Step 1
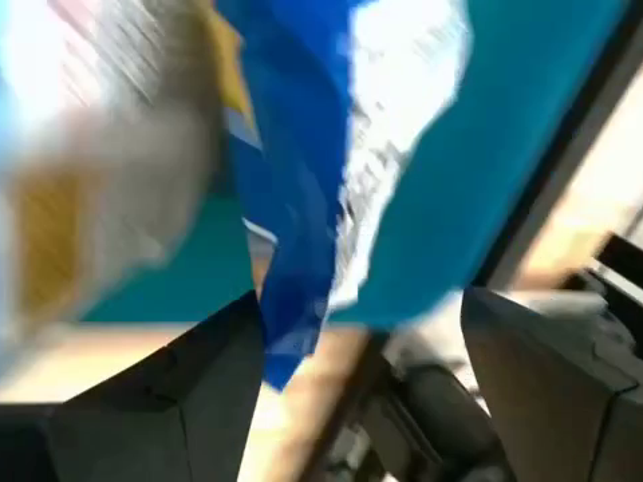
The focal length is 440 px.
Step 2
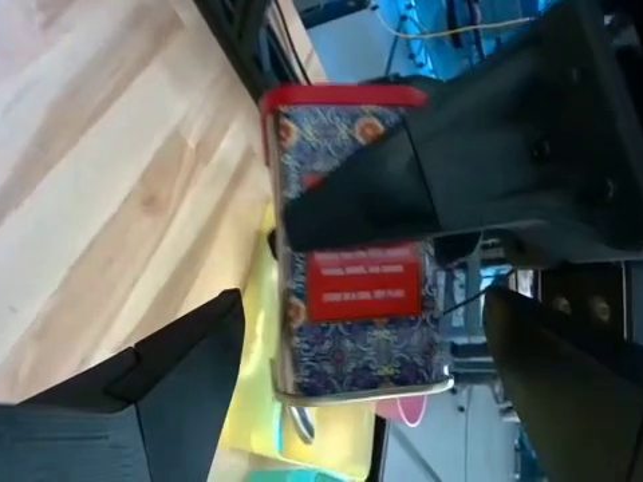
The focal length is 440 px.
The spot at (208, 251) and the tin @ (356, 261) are 0.280 m apart.
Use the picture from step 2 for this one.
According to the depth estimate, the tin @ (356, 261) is 0.107 m from the camera.
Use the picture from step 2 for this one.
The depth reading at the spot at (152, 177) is 0.322 m.
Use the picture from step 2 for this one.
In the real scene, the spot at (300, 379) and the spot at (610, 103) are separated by 0.089 m, point to point.
